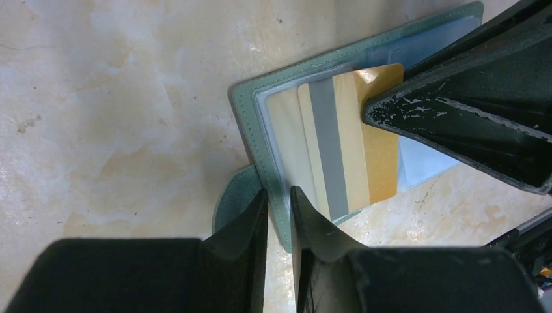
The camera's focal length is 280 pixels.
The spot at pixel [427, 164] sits 19.3 centimetres from the camera.
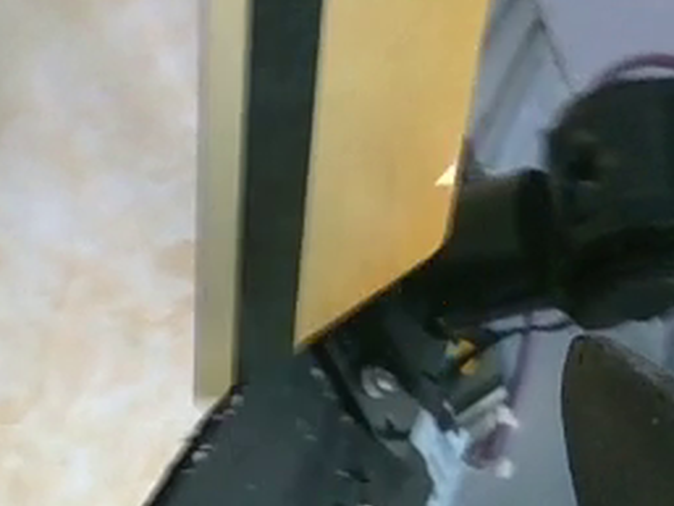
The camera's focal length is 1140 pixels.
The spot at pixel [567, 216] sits 44.6 centimetres from the camera.
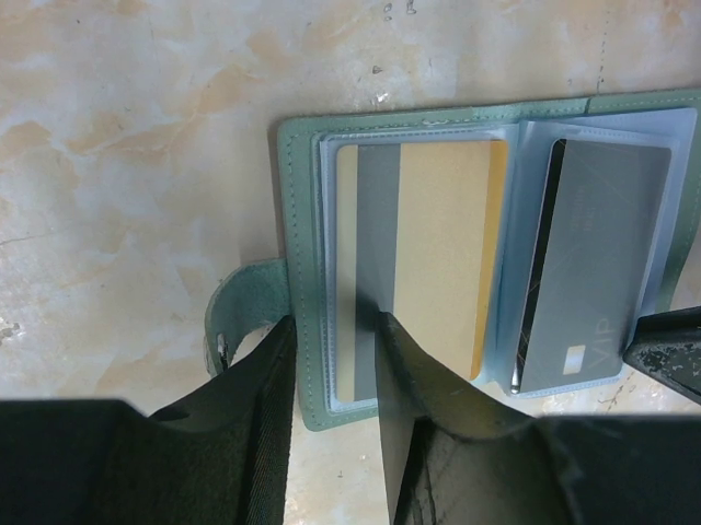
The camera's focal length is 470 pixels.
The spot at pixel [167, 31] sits 11.4 centimetres from the camera.
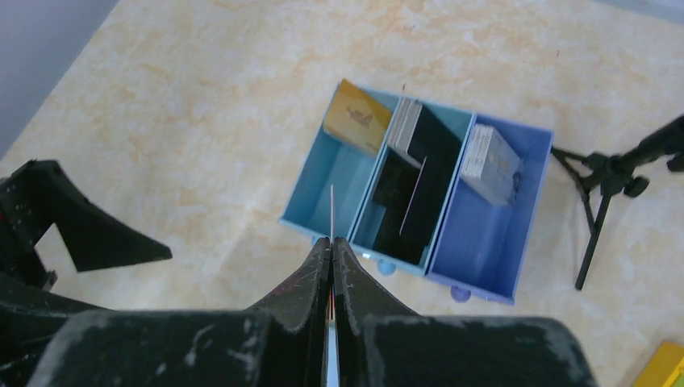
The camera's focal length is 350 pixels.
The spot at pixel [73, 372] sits 3.0 centimetres from the camera.
